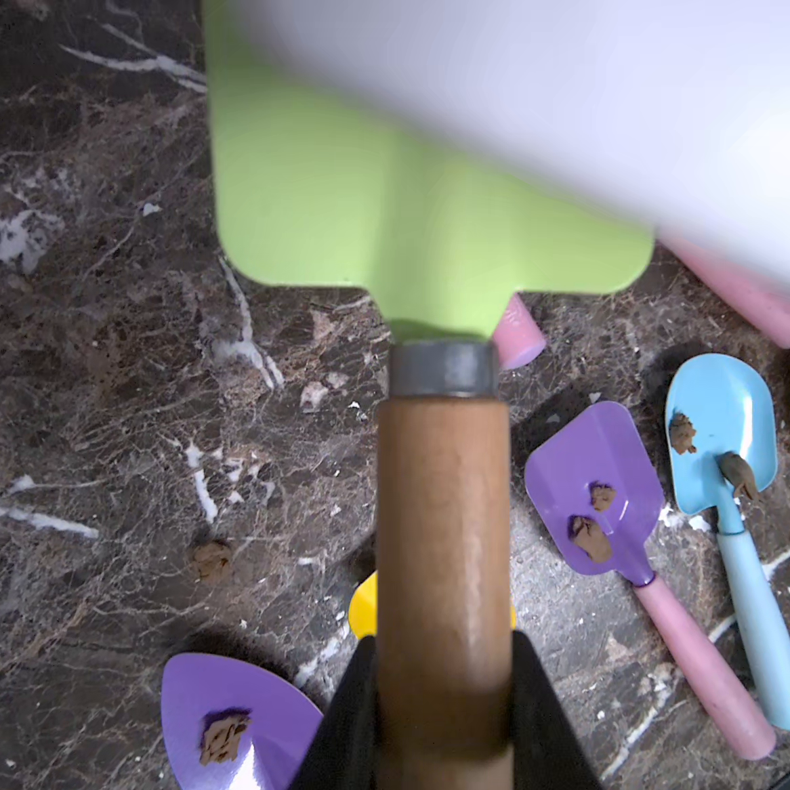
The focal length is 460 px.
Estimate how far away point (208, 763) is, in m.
0.226
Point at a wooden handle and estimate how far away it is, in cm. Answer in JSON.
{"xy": [442, 438], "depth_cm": 7.0}
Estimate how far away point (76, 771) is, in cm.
22.4
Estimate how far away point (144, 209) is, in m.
0.234
